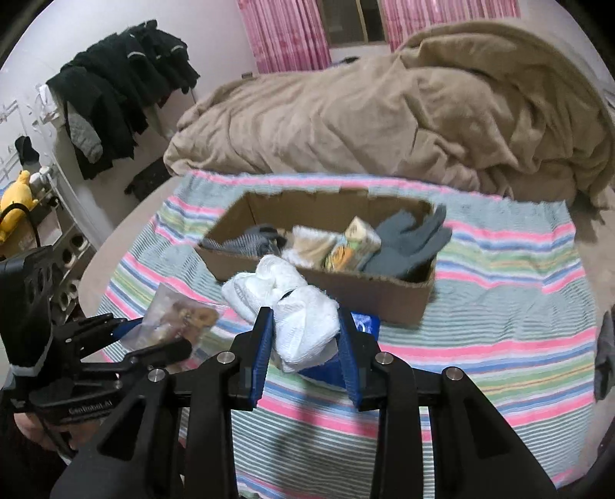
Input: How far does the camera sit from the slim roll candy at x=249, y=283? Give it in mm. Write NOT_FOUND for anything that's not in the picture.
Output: NOT_FOUND
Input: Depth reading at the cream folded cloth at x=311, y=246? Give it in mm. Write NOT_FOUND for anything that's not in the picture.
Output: Around 270 mm
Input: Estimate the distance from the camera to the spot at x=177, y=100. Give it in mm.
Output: Around 1380 mm
